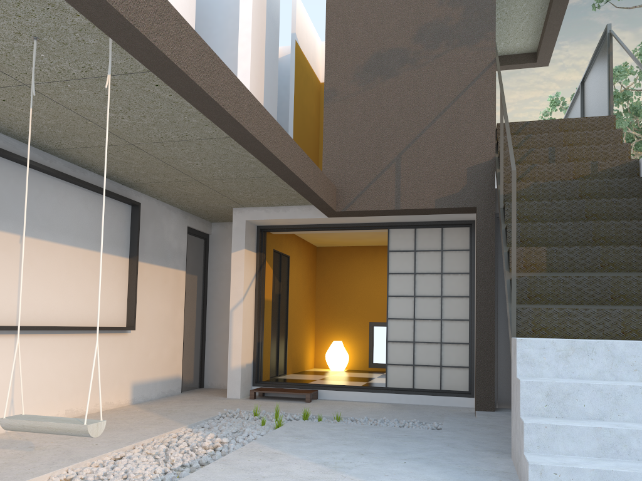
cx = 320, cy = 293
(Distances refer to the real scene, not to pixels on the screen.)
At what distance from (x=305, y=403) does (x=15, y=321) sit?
2993mm

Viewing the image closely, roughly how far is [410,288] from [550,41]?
15.3ft

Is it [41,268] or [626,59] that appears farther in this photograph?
[626,59]

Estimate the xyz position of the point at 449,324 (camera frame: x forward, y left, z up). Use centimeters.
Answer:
(618, -144, -35)

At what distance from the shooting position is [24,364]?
425 cm

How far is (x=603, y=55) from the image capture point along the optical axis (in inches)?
235

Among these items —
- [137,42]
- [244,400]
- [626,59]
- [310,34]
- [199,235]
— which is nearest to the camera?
[137,42]

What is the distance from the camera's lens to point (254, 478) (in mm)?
2793

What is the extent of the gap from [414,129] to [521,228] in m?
1.97

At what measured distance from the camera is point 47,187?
175 inches

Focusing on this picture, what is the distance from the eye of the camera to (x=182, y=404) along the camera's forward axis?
5675 millimetres

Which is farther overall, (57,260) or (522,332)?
(57,260)

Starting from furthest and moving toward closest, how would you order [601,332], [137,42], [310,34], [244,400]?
1. [310,34]
2. [244,400]
3. [601,332]
4. [137,42]

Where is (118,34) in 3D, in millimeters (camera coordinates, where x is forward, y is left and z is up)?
(2324, 849, 1087)

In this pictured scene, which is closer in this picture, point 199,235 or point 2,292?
point 2,292

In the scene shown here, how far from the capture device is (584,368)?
2.99m

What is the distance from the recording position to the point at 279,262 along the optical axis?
24.9ft

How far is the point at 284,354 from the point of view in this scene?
786 centimetres

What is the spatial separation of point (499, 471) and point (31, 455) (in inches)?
110

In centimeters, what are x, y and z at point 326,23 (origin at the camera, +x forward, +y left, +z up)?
(595, -6, 290)

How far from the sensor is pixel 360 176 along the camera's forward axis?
5.74m

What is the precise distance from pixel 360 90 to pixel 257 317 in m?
2.82

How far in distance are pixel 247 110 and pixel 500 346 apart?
143 inches
